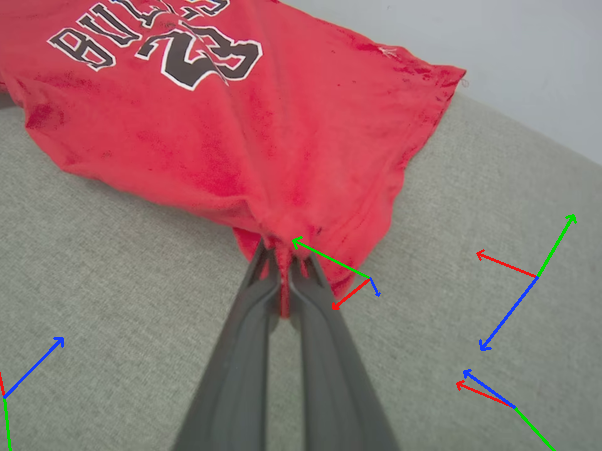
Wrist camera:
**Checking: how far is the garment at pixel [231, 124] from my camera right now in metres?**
0.187m

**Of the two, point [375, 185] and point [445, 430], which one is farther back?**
Point [375, 185]

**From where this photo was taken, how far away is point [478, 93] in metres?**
0.454m

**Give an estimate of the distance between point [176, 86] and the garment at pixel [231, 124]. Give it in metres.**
0.055m

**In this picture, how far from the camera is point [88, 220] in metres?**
0.161m

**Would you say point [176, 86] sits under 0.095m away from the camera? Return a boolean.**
False

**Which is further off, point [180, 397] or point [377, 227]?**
Point [377, 227]

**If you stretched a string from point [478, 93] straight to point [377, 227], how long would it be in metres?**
0.395m

